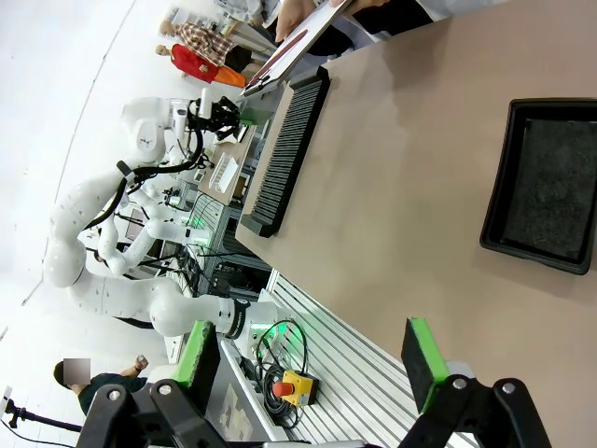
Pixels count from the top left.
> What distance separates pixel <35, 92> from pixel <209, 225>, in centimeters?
392.4
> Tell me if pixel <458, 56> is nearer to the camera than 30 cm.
No.
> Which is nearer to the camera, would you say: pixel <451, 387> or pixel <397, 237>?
pixel <451, 387>
